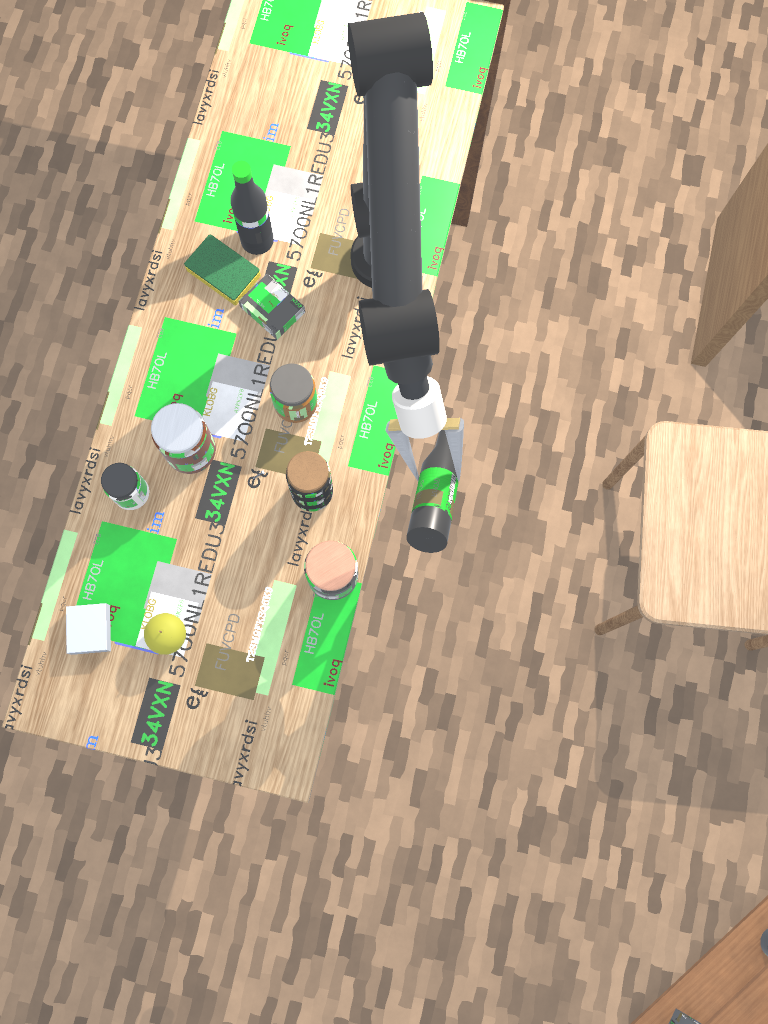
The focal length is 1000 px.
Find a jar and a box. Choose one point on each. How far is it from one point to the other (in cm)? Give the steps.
Jar: at (293, 393), depth ≈ 164.6 cm
Box: at (272, 306), depth ≈ 175.6 cm
Gap across the image ≈ 17.2 cm
Depth gap = 175.6 − 164.6 = 11.0 cm
Straight-line distance = √(gap across the image² + depth gap²) = √(17.2² + 11.0²) = 20.4 cm
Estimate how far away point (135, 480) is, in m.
1.616
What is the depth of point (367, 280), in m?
1.769
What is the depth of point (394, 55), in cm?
119.0
